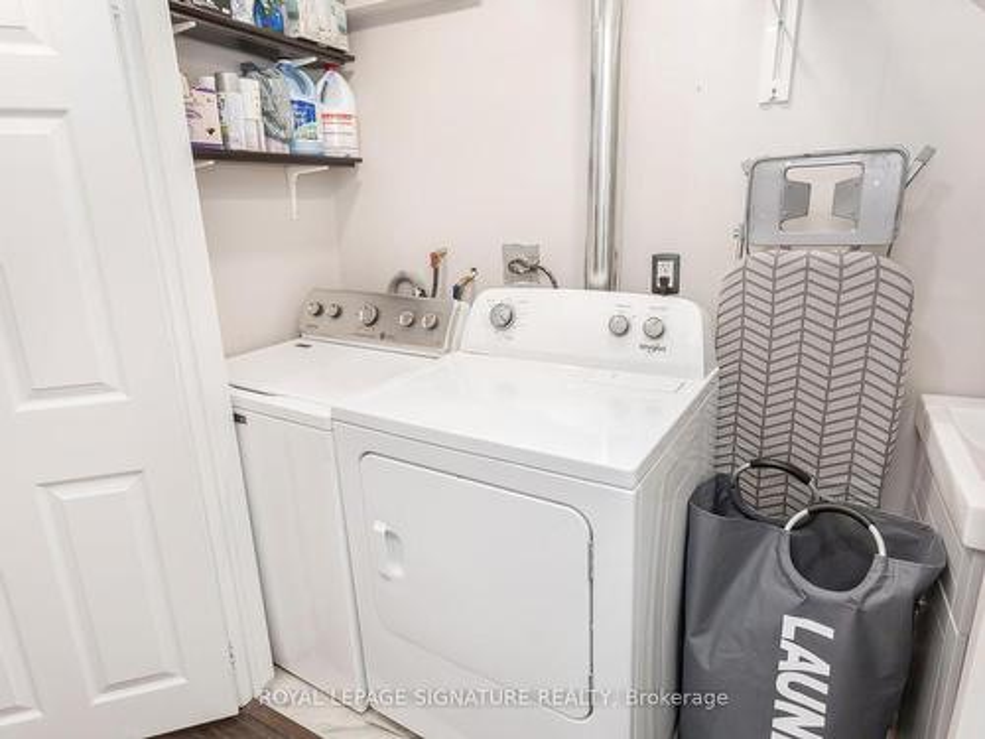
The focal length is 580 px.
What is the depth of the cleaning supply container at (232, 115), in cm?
184.1
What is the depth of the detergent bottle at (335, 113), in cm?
218.9
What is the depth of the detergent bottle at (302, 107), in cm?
207.4
